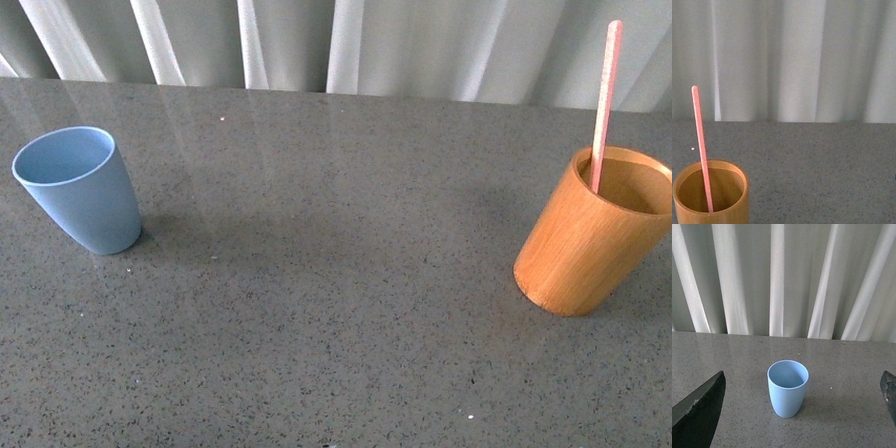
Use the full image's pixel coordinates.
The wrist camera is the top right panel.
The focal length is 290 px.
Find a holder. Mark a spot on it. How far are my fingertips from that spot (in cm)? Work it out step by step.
Where the fingertips would meet: pixel (770, 165), depth ≈ 10.0 cm
Holder: pixel (712, 217), depth ≈ 27.8 cm
Forward = object depth - fingertip depth = 27.8 - 10.0 = 17.8 cm
Right of the fingertips ≈ -4.2 cm
Down from the fingertips ≈ 9.1 cm
Straight-line distance = √(forward² + right² + down²) = √(17.8² + (-4.2)² + 9.1²) = 20.4 cm
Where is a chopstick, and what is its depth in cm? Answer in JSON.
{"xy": [702, 143], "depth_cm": 32.8}
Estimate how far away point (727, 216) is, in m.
0.283
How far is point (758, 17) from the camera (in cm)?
53.8
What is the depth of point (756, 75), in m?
0.600
